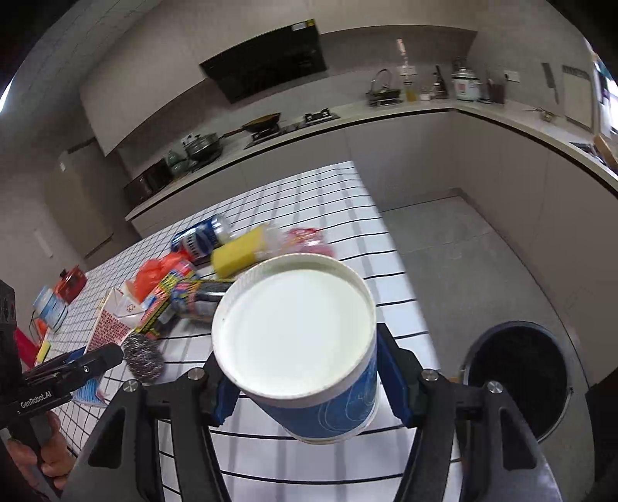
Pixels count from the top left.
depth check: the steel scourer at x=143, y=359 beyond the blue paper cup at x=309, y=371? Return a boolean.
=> true
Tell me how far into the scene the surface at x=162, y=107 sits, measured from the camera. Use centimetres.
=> Maybe 133.5 cm.
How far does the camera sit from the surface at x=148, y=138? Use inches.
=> Close to 68.9 in.
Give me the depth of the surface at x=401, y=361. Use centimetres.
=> Roughly 7.8 cm.
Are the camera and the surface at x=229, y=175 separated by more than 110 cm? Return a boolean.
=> true
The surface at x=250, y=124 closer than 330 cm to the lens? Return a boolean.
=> true
